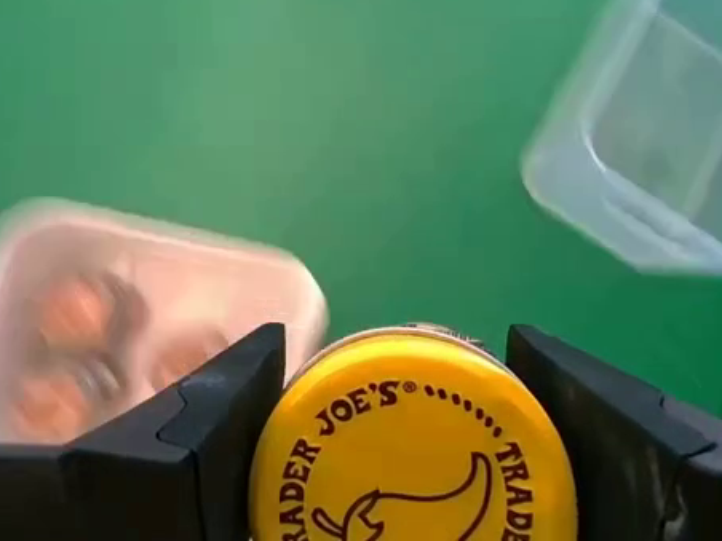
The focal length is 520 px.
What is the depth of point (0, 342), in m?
0.278
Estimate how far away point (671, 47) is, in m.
0.370
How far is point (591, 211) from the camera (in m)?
0.321
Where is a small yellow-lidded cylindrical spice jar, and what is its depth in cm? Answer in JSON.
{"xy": [409, 444], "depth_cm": 7.3}
